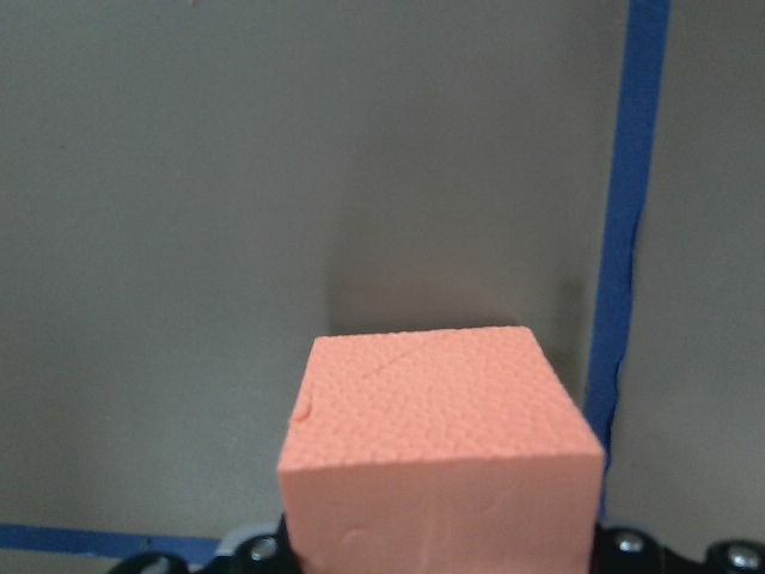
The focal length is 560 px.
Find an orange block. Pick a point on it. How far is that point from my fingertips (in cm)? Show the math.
Where the fingertips would meet: pixel (426, 488), depth ≈ 16.0 cm
Orange block: pixel (442, 455), depth ≈ 10.1 cm
Ahead = object depth - fingertip depth = 10.1 - 16.0 = -5.9 cm
Right of the fingertips ≈ -0.2 cm
Down from the fingertips ≈ -2.8 cm
Total distance = sqrt(ahead^2 + right^2 + down^2) = sqrt((-5.9)^2 + (-0.2)^2 + (-2.8)^2) = 6.5 cm
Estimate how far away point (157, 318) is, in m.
0.17
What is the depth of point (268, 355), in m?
0.16
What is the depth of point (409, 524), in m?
0.10
